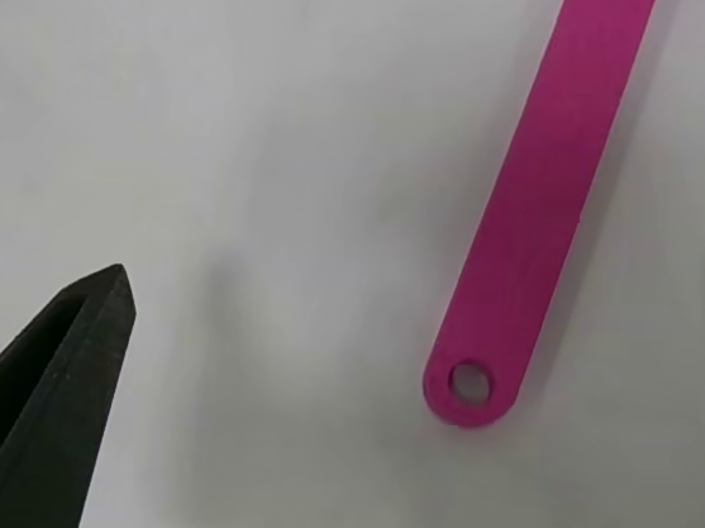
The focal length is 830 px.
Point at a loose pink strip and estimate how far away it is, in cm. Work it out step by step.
Position in the image: (555, 151)
Opposite edges: (515, 129), (601, 161)
Size in the image = √((601 − 515)² + (161 − 129)²) = 92 px
Physical size ≈ 1.8 cm
Distance = focal length × physical size ÷ size in the image = 830 × 1.8 ÷ 92 = 16.2 cm
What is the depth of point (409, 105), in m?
0.18
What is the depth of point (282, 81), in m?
0.18
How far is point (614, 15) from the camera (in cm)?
17.3
